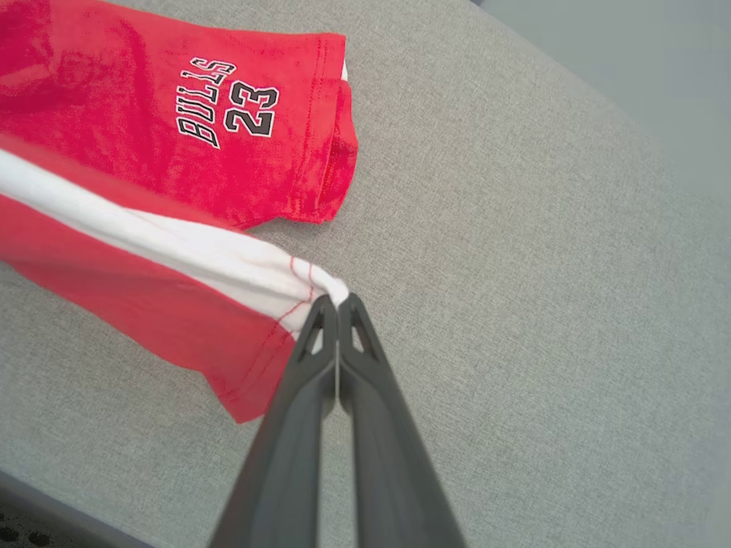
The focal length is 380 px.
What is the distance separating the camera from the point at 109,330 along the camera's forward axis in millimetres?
208

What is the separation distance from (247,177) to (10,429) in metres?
0.213

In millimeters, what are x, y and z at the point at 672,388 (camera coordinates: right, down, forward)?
(262, 98, 342)

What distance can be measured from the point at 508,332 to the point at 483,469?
0.100 metres

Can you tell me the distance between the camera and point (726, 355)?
376 millimetres

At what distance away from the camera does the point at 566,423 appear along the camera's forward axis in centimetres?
29.9

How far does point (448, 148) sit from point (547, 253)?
11.5 cm

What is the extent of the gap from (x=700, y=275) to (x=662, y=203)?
0.249 ft

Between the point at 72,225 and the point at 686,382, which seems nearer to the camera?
the point at 72,225

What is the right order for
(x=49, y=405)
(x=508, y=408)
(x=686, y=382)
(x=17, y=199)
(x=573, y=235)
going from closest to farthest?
(x=17, y=199), (x=49, y=405), (x=508, y=408), (x=573, y=235), (x=686, y=382)

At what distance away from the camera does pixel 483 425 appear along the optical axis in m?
0.276

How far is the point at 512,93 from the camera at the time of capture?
33.2 centimetres

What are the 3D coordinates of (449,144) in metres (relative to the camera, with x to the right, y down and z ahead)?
(0.064, -0.099, 0.297)

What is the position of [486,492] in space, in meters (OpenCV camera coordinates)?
(0.085, 0.155, 0.273)

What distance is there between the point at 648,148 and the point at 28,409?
548 mm

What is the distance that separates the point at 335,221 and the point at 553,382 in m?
0.204

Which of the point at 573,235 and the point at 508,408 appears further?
the point at 573,235

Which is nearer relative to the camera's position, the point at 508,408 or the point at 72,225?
the point at 72,225

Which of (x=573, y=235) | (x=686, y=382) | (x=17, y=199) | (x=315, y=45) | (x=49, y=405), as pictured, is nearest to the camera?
(x=17, y=199)

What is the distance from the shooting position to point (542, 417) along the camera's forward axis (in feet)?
0.959

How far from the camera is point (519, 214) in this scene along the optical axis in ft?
1.016

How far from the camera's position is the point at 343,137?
0.244 metres

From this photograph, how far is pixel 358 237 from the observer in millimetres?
260
